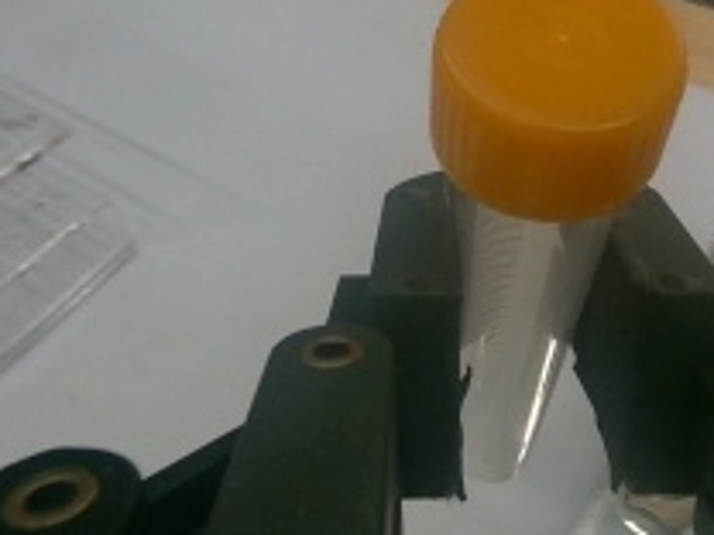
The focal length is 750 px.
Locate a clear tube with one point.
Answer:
(516, 348)

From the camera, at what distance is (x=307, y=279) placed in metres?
0.311

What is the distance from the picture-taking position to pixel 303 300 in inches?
12.00

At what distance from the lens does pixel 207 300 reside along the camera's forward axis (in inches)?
12.22

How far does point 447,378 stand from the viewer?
0.251 ft

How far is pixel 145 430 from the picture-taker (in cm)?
27.8

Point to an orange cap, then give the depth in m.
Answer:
[561,90], 0.052 m

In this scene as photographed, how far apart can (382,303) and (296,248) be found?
0.808 feet

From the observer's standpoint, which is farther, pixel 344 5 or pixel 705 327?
pixel 344 5

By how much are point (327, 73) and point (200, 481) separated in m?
0.342

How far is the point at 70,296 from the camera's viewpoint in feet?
1.034

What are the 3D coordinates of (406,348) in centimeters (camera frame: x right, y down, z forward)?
(0.5, 0.8, 7.6)

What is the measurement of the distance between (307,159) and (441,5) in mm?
139

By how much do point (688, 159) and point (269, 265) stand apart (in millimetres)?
195

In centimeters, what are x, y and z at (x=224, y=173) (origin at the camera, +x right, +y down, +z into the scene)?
(-5.9, -4.4, 35.3)

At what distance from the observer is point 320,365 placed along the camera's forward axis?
0.241 feet

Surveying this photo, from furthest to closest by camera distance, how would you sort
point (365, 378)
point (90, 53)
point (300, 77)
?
point (90, 53)
point (300, 77)
point (365, 378)

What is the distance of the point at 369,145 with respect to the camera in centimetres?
35.5

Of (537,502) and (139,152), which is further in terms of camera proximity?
(139,152)
